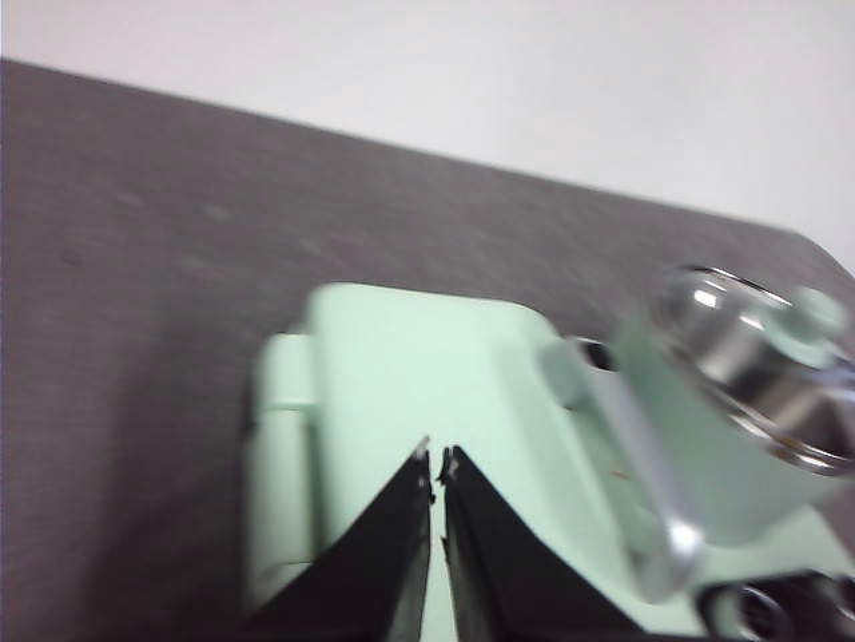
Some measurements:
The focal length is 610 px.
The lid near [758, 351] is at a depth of 347 mm.
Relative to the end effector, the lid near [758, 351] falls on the right.
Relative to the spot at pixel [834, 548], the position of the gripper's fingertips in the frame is higher.
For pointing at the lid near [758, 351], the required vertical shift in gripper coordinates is down.
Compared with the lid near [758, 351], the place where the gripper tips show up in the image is lower.
